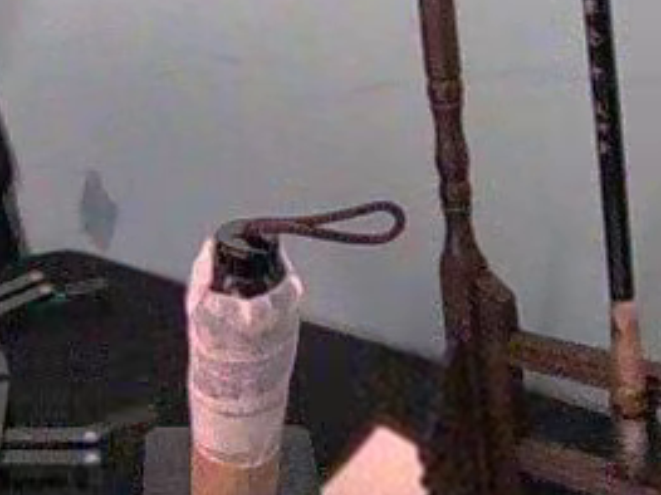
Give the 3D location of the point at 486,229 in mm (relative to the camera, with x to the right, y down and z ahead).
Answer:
(82, -11, 555)

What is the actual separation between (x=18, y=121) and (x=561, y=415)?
589 mm

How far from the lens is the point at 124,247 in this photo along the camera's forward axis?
846 millimetres

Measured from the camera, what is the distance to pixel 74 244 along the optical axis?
0.914 m

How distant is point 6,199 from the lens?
96.1 cm

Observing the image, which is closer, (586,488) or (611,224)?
(611,224)

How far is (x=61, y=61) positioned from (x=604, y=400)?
1.672ft

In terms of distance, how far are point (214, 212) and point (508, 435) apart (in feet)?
1.211

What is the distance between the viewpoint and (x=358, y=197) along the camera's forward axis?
24.41 inches

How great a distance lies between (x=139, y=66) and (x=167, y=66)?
0.034m

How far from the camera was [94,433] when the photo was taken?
366 mm

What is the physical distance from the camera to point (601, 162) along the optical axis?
0.332 meters

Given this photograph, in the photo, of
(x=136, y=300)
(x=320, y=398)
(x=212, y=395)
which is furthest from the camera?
(x=136, y=300)

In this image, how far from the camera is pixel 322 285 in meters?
0.676

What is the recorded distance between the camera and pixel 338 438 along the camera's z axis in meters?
0.549

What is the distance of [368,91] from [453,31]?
0.713 ft

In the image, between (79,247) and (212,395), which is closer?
(212,395)

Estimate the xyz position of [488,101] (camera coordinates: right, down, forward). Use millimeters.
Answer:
(80, -76, 523)

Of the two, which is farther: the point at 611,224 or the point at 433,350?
the point at 433,350

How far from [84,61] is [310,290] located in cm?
27.4

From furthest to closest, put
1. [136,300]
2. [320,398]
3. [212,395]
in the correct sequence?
1. [136,300]
2. [320,398]
3. [212,395]

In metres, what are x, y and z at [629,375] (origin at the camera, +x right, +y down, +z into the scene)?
(0.098, 0.042, 0.355)

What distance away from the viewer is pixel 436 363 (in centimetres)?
60.4
